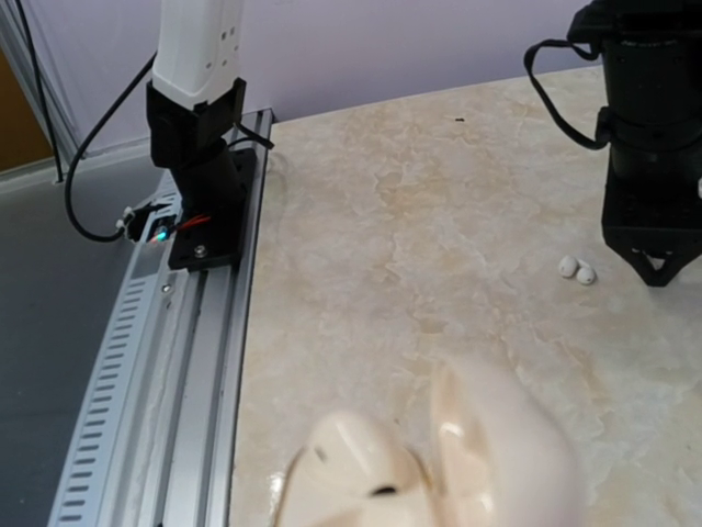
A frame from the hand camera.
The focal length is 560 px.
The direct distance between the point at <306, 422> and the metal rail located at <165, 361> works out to 135 mm.
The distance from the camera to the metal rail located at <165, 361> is 422 mm.
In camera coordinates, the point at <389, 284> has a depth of 439 mm.
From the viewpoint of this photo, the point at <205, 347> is 426 mm away.
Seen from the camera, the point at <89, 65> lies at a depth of 678 mm.
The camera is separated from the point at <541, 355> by 359 mm.
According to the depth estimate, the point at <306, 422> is 357 mm from the camera.
